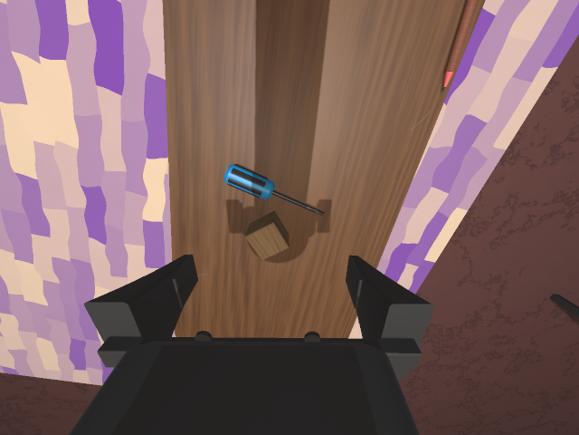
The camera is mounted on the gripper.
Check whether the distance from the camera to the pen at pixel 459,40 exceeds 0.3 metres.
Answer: no
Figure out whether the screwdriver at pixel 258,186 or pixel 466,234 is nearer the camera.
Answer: the screwdriver at pixel 258,186
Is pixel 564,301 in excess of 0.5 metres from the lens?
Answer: yes
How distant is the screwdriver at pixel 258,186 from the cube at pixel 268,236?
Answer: ~0.053 metres
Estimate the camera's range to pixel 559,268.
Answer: ~1.262 metres
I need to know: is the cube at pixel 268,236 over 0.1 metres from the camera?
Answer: yes
